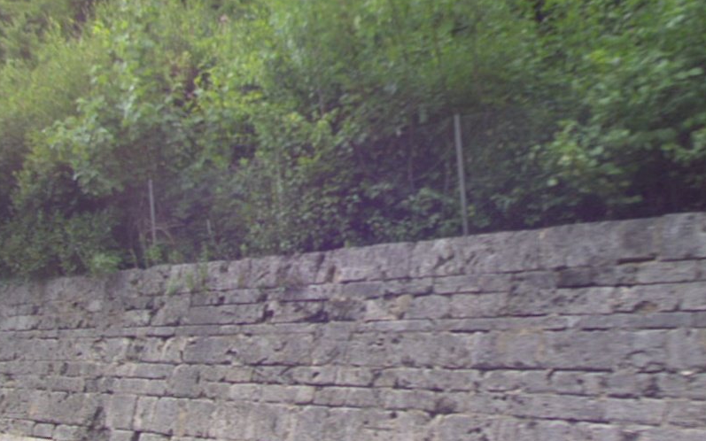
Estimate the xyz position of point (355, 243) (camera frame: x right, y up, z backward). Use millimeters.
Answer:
(31, -230, -9126)

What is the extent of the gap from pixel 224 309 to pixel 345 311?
1.77 metres

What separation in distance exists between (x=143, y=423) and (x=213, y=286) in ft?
5.56

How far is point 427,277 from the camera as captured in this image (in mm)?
7833

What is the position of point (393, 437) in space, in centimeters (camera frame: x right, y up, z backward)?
(35, -181, -744)

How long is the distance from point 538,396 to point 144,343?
5268mm

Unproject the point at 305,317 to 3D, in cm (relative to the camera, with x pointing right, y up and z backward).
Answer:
(-47, -94, -872)

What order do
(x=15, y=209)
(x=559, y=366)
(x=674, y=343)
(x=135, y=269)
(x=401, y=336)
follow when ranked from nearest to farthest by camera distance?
(x=674, y=343), (x=559, y=366), (x=401, y=336), (x=135, y=269), (x=15, y=209)

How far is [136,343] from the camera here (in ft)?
34.1

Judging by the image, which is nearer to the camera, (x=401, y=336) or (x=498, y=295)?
(x=498, y=295)

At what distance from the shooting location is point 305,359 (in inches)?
334

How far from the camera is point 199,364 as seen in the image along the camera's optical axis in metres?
9.45

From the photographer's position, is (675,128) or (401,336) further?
(401,336)

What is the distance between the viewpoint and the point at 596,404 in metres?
6.36

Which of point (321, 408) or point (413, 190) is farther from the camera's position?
point (413, 190)

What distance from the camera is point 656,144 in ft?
22.9

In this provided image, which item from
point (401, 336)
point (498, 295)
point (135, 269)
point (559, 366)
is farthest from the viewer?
point (135, 269)

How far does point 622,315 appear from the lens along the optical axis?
21.5 feet

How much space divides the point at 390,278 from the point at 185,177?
487cm

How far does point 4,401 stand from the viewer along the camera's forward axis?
11.9 m

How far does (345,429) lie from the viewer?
782cm

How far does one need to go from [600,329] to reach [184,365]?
487 cm

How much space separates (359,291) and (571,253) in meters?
2.21
